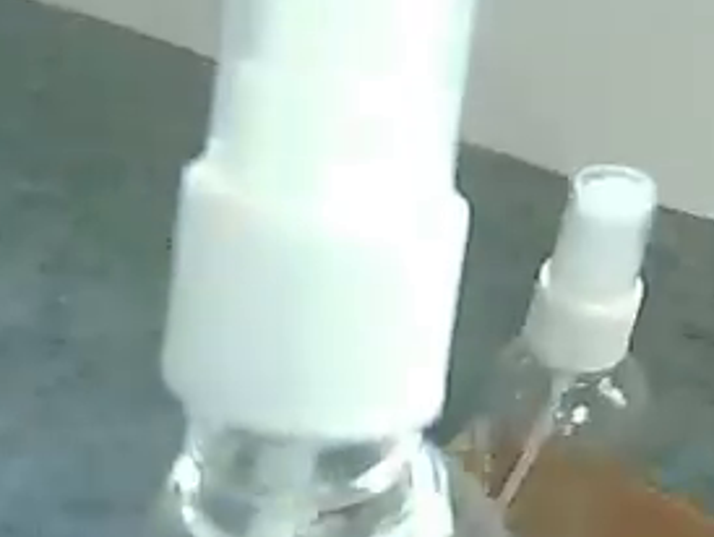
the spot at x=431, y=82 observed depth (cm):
8
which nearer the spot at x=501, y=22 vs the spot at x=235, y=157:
spot at x=235, y=157
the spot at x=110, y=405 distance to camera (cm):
38
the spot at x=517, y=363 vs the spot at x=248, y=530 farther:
spot at x=517, y=363
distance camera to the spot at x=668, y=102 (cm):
45
